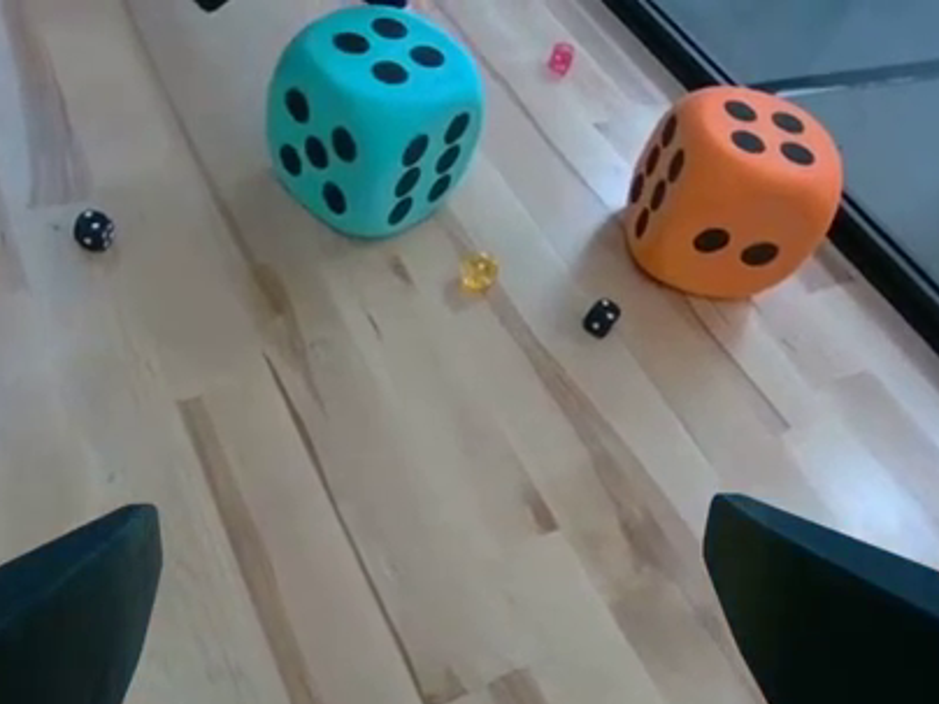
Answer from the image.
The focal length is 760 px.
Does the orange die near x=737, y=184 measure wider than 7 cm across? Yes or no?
Yes

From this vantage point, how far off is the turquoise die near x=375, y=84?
32.6 cm

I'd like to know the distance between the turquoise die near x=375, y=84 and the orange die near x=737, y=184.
17.7 cm

